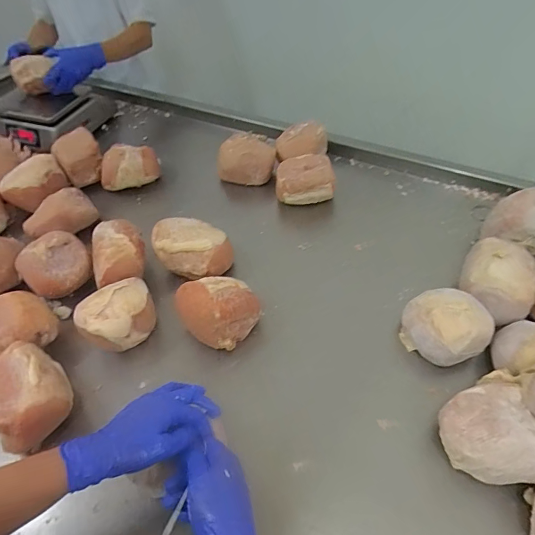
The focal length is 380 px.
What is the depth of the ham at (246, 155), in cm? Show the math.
Endpoints: (217, 158), (276, 158)
Real size ≈ 14.4 cm
Size in pixels = 276 - 217 = 59 px
Depth = focal length · real size / size in pixels = 380 · 14.4 / 59 = 92.7 cm
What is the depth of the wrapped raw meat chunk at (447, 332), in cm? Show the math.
Endpoints: (399, 329), (495, 328)
Real size ≈ 15.6 cm
Size in pixels = √((495 - 399)² + (329 - 328)²) = 96 px
Depth = focal length · real size / size in pixels = 380 · 15.6 / 96 = 61.8 cm
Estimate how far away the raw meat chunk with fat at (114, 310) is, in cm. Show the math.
Endpoints: (77, 330), (151, 296)
Real size ≈ 13.8 cm
Size in pixels = √((151 - 77)² + (330 - 296)²) = 81 px
Depth = focal length · real size / size in pixels = 380 · 13.8 / 81 = 64.7 cm
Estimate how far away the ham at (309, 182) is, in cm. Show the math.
Endpoints: (275, 179), (335, 179)
Real size ≈ 13.6 cm
Size in pixels = 335 - 275 = 60 px
Depth = focal length · real size / size in pixels = 380 · 13.6 / 60 = 86.1 cm
